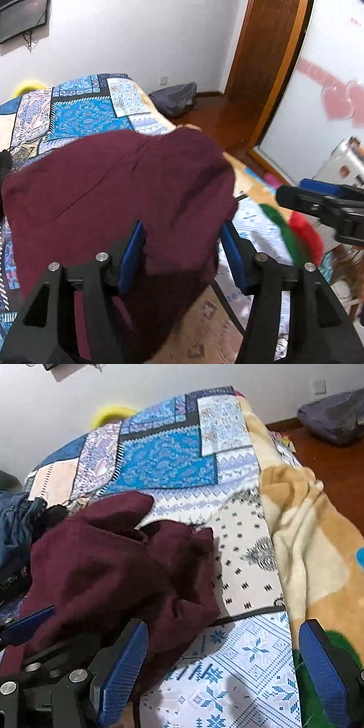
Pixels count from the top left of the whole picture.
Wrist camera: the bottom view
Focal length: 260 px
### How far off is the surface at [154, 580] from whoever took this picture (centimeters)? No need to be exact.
18 centimeters.

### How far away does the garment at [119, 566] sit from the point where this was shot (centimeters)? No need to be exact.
16 centimeters, roughly.

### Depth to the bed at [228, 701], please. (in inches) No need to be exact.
About 6 inches from the camera.

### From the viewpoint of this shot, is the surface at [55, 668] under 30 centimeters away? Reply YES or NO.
YES

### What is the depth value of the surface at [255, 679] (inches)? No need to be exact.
Maybe 6 inches.

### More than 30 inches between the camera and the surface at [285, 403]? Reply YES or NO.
YES

